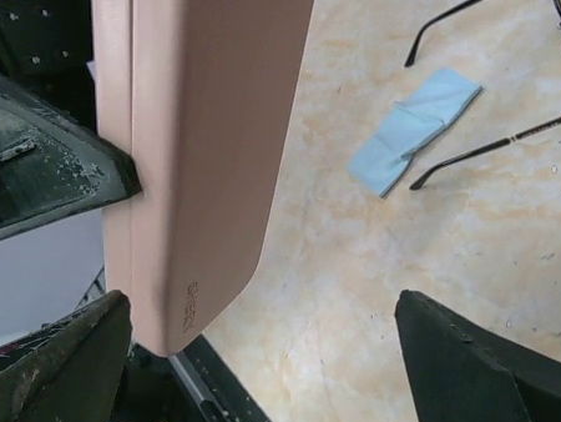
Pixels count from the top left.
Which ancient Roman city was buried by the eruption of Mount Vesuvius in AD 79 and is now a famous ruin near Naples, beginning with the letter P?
Pompeii
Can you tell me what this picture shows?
A gripper's dark fingers are around a pinkish case above a cream marbled surface, where a folded light-blue cloth lies beside the thin dark arms of a pair of glasses.
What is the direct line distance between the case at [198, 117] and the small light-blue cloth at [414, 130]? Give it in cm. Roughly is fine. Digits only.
35
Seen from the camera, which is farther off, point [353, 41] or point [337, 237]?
point [353, 41]
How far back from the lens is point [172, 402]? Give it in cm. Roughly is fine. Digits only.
50
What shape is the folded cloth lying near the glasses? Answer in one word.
Rectangular
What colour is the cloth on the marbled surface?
The cloth is light blue.
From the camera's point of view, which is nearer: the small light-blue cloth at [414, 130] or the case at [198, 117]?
case
